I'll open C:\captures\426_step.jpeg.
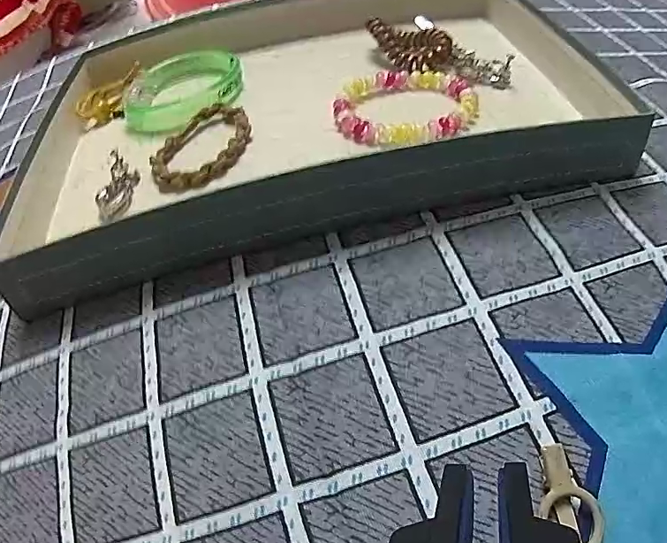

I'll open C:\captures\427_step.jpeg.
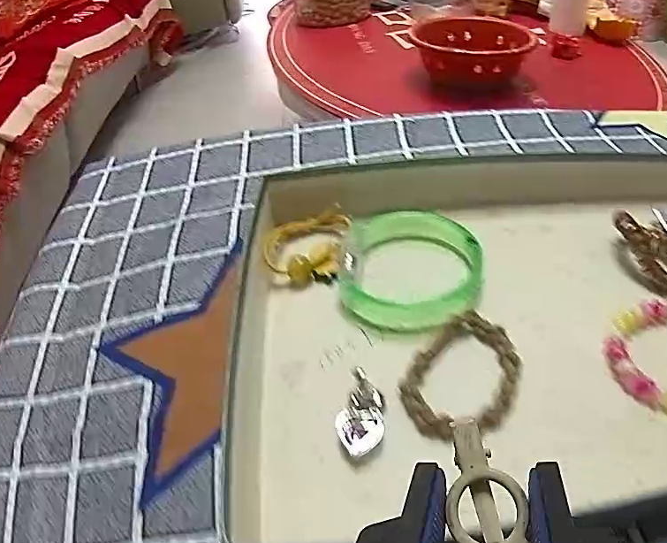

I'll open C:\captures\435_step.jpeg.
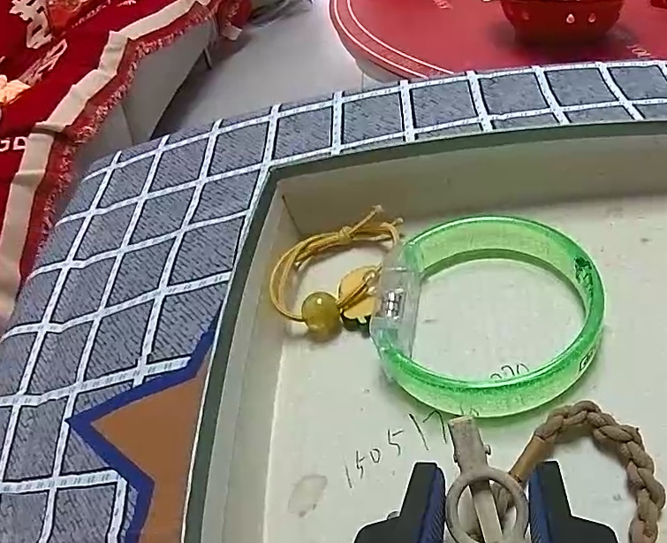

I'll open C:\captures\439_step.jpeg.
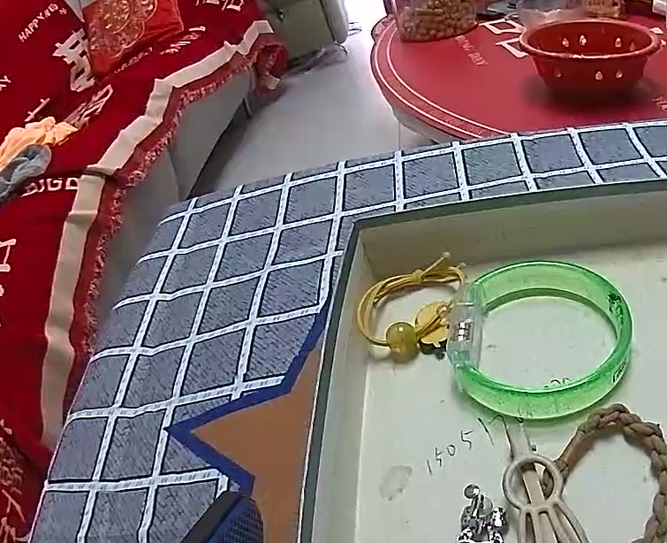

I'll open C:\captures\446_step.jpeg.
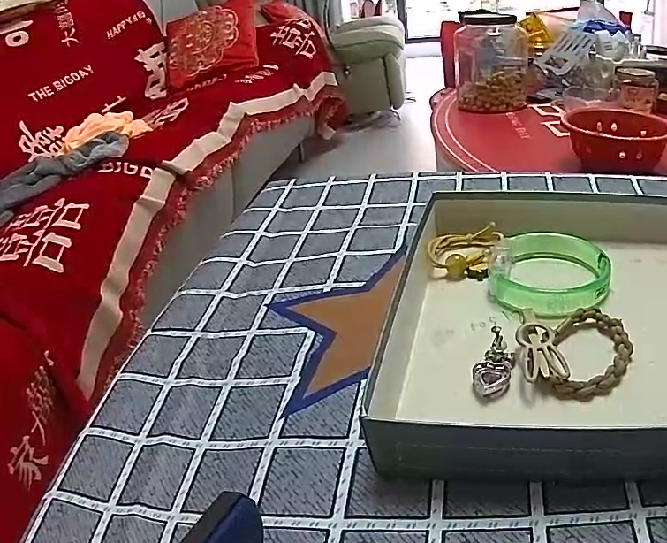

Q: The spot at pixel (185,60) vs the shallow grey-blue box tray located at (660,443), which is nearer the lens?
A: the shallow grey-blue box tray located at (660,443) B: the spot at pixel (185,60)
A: A: the shallow grey-blue box tray located at (660,443)
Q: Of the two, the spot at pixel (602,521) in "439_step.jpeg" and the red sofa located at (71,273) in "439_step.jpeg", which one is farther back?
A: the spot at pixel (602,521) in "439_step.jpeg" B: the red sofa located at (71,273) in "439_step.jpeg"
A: B: the red sofa located at (71,273) in "439_step.jpeg"
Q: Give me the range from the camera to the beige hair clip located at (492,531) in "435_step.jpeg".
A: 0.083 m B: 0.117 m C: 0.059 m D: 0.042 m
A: B: 0.117 m
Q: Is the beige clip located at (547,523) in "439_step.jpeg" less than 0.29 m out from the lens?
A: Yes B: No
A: A: Yes
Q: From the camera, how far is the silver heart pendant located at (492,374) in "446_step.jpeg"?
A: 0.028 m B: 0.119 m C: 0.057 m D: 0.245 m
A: D: 0.245 m
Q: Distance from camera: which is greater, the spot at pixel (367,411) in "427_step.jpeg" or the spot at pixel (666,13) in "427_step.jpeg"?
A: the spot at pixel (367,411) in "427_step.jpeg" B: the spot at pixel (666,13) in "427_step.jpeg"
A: B: the spot at pixel (666,13) in "427_step.jpeg"
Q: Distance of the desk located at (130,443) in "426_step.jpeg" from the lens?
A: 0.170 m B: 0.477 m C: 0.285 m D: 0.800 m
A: A: 0.170 m
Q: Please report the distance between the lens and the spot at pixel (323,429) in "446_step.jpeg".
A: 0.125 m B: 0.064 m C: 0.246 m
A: C: 0.246 m
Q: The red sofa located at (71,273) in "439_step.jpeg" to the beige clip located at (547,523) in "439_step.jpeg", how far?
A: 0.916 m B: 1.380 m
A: A: 0.916 m
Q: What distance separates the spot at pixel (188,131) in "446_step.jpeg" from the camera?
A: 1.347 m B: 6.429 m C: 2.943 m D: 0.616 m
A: A: 1.347 m
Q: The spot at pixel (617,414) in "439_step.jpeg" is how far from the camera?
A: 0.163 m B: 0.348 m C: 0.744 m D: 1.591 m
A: A: 0.163 m
